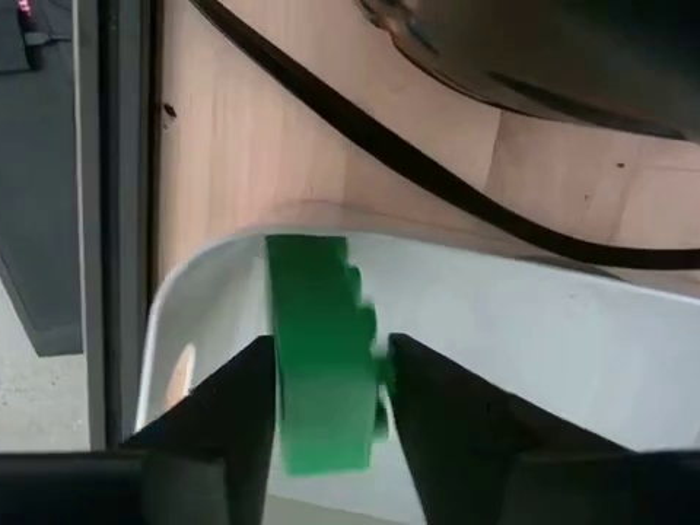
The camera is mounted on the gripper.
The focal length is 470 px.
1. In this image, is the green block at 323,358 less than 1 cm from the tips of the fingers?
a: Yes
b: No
b
